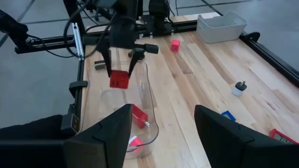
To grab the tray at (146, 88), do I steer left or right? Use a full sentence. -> With the gripper as reference, the tray at (146, 88) sits to the left.
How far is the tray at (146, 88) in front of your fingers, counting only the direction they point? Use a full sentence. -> The forward offset of the tray at (146, 88) from the gripper's fingertips along the tool axis is 38.7 cm.
